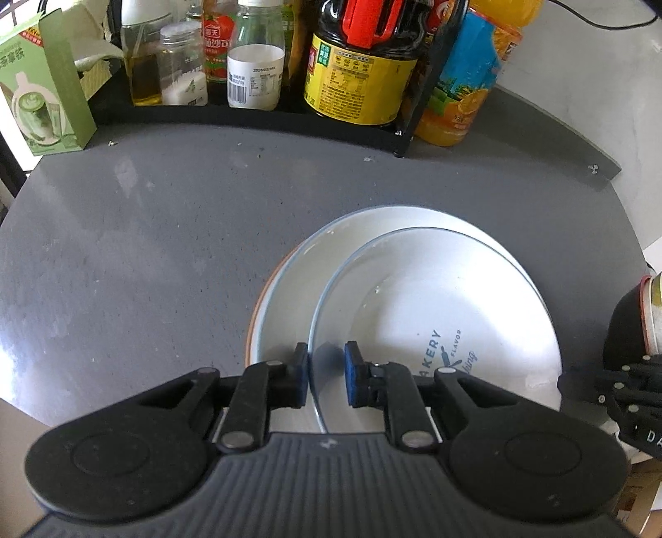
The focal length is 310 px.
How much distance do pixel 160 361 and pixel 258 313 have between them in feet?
0.287

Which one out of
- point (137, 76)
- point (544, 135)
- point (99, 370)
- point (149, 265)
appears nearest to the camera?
point (99, 370)

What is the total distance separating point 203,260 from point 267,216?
62 millimetres

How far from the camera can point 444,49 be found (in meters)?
0.187

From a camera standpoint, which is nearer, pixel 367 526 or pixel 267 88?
pixel 367 526

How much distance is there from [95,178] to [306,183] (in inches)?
8.36

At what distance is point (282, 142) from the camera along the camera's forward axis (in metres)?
0.281

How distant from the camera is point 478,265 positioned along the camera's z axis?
19.2 centimetres

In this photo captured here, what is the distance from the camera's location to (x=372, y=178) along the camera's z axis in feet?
0.916

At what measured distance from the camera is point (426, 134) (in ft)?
1.033

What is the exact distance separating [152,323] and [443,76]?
339 millimetres

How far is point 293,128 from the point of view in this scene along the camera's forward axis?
0.926 feet

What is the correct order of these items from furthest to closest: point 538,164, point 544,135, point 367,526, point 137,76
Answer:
point 544,135 → point 538,164 → point 137,76 → point 367,526

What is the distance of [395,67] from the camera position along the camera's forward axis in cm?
21.5

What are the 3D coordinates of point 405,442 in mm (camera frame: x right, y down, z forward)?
(17, 36, 59)

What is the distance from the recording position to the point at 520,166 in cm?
35.8

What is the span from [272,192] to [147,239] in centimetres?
11.2

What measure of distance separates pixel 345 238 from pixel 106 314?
7.05 inches

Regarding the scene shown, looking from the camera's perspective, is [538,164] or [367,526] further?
[538,164]

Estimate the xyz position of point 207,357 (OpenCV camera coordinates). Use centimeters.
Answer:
(-7.8, 5.3, 18.5)

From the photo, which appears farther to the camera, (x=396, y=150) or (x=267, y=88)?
(x=396, y=150)

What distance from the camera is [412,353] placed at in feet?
0.584

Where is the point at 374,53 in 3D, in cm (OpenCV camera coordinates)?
(3.9, -18.3, 20.4)
